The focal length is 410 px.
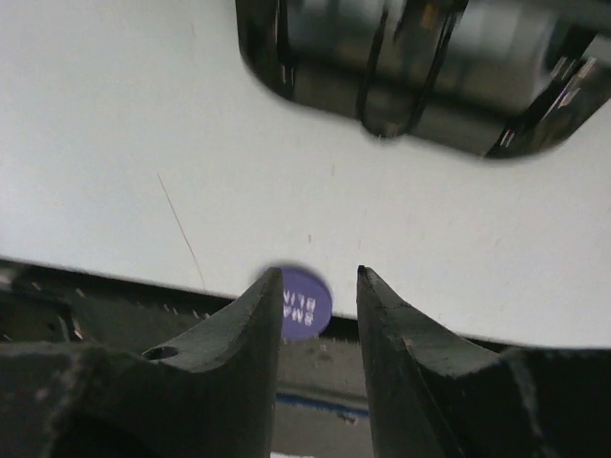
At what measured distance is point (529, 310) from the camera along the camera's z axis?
0.222 metres

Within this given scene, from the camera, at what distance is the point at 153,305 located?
266 millimetres

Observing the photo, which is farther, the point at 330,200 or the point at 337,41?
the point at 330,200

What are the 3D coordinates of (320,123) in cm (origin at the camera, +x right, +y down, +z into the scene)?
(0.7, -5.0, 19.6)

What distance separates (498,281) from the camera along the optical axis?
0.712ft

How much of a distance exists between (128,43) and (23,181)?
110mm

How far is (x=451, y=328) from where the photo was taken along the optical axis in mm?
236

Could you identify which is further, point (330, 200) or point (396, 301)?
point (330, 200)

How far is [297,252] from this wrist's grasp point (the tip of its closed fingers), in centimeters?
8.3

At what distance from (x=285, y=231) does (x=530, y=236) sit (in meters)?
0.127

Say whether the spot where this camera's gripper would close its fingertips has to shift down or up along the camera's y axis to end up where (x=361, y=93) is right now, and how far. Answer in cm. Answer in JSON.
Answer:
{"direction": "up", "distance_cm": 7.2}

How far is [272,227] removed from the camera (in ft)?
0.744

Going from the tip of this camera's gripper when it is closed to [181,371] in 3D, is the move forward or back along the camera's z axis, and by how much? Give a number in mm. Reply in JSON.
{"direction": "back", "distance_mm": 107}

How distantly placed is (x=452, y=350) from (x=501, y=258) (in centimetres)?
15.6

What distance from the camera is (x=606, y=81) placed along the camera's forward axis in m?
0.132

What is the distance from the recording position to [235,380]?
67mm

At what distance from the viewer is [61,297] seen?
0.278m

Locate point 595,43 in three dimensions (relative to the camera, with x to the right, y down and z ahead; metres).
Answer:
(0.091, -0.058, 0.124)

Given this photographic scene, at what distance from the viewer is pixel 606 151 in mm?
179

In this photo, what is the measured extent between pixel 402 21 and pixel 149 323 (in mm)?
233

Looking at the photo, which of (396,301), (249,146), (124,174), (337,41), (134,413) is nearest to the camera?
(134,413)

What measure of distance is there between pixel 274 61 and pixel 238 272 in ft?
0.411

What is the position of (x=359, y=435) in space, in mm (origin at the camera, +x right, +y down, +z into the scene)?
(38, 145, 284)

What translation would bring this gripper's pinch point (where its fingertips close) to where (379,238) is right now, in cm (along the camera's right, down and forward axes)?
(3.4, -1.3, 6.9)

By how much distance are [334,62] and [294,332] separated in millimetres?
158

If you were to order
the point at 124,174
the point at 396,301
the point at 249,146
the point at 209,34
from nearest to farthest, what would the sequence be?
the point at 396,301, the point at 209,34, the point at 249,146, the point at 124,174

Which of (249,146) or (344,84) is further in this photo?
(249,146)
